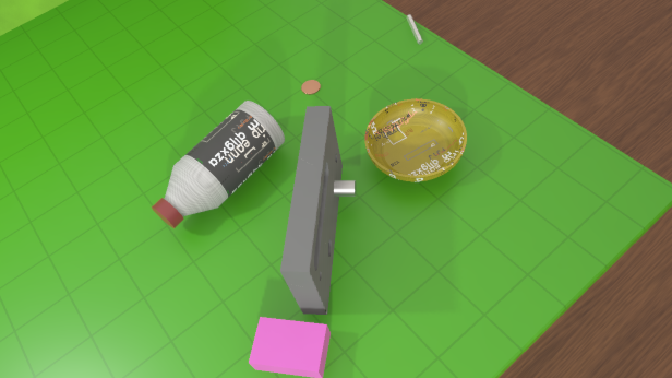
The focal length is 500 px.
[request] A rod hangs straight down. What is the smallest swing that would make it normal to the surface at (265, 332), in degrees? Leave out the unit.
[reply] 0
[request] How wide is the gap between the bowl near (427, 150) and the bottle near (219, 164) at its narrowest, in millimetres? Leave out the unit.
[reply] 87
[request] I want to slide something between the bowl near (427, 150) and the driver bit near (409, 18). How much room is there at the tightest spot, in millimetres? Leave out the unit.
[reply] 123
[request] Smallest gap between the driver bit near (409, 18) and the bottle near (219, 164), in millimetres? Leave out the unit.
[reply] 220
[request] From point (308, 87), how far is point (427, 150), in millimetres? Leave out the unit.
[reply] 174
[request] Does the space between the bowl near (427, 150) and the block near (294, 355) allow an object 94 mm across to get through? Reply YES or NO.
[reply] YES.
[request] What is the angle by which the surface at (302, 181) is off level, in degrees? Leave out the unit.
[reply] 0
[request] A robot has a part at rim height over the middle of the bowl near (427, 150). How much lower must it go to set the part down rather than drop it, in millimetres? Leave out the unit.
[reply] 22
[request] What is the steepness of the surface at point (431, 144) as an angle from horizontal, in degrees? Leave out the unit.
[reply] 0
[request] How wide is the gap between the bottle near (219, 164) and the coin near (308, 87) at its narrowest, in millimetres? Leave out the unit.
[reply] 77
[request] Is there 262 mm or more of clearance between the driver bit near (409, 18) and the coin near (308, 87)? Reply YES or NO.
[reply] NO.
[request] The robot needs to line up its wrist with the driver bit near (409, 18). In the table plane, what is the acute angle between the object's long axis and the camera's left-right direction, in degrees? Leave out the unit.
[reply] 79
